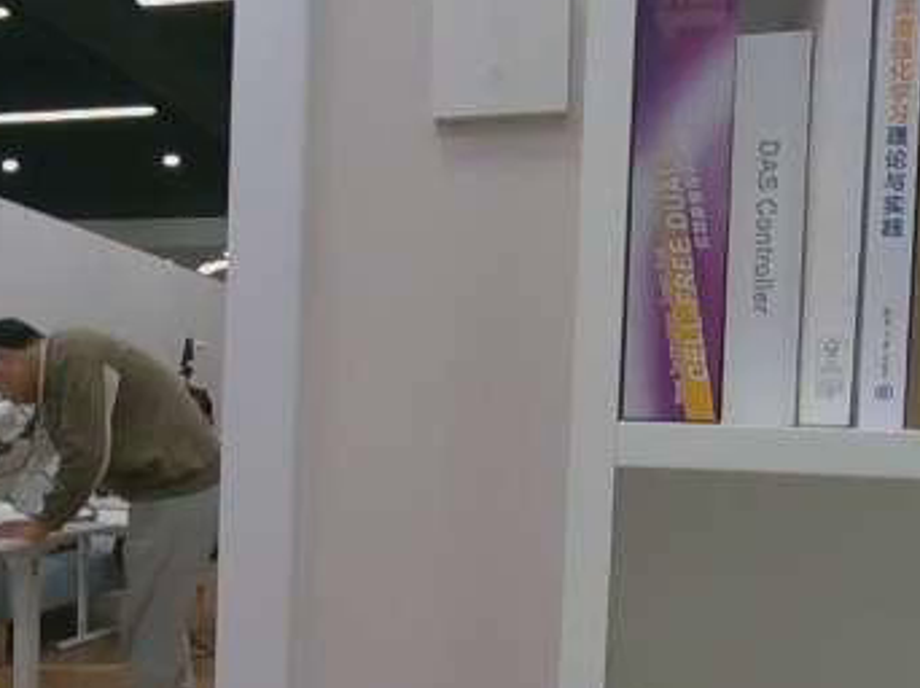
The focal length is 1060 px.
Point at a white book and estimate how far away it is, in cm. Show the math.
Position in the image: (770, 111)
Endpoints: (729, 226), (802, 229)
Apparent span = sqrt((802 - 729)^2 + (229 - 226)^2) = 73 px
True span: about 3.0 cm
Depth = focal length * true span / apparent span = 1060 * 3.0 / 73 = 43.6 cm
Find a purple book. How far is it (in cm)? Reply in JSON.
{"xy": [687, 4], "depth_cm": 46.1}
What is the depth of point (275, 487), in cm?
71.2
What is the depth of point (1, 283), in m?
5.010
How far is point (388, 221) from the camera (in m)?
0.697
